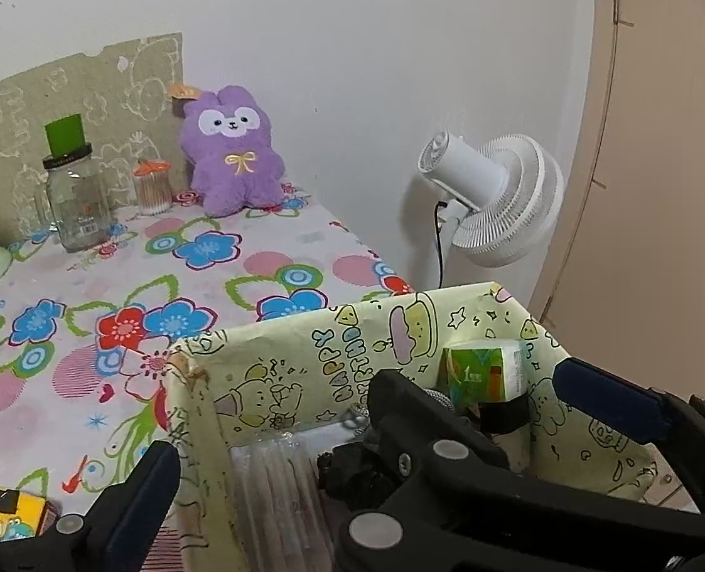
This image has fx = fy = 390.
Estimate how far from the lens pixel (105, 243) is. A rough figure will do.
The distance from the camera to pixel (105, 243) is 46 centimeters.
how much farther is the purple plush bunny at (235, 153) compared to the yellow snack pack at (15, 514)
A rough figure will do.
Depth-wise, the purple plush bunny at (235, 153) exceeds the yellow snack pack at (15, 514) by 38 centimeters.
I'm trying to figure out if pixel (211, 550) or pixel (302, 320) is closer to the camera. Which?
For pixel (211, 550) versus pixel (302, 320), closer to the camera is pixel (211, 550).
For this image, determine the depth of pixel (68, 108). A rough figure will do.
Along the camera's viewing axis, pixel (68, 108) is 44 centimeters out.
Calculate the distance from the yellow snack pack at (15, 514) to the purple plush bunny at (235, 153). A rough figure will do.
Measured point to point, the yellow snack pack at (15, 514) and the purple plush bunny at (235, 153) are 50 centimeters apart.
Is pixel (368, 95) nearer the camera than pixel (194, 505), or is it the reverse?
Weighing pixel (368, 95) against pixel (194, 505) for camera distance, the nearer is pixel (194, 505).
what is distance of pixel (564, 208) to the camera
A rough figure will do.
The depth of pixel (564, 208) is 109 centimeters.
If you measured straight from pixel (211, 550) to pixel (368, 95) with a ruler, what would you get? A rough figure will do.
Taking depth into account, pixel (211, 550) and pixel (368, 95) are 76 centimeters apart.
